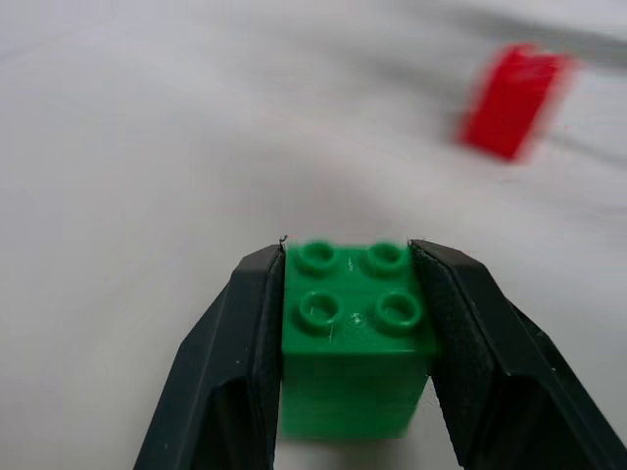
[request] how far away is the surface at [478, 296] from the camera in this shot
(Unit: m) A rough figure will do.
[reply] Its depth is about 0.07 m.
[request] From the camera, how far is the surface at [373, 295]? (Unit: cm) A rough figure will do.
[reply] Maybe 8 cm.
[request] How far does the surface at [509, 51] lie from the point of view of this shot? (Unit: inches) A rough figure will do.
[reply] About 7 in.
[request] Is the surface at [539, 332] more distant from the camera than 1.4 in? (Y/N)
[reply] Y
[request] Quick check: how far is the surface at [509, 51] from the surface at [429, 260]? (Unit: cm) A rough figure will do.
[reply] Around 15 cm, point to point.
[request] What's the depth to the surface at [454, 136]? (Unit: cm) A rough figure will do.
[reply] Roughly 20 cm.
